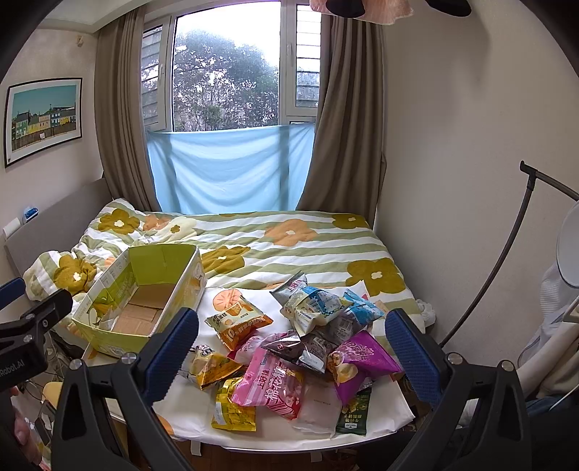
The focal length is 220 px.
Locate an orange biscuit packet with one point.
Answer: x=240, y=320
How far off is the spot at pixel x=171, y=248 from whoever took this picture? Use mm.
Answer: 528
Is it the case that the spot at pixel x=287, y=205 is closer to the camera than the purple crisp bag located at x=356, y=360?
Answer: Nope.
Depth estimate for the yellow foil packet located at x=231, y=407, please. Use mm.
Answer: 260
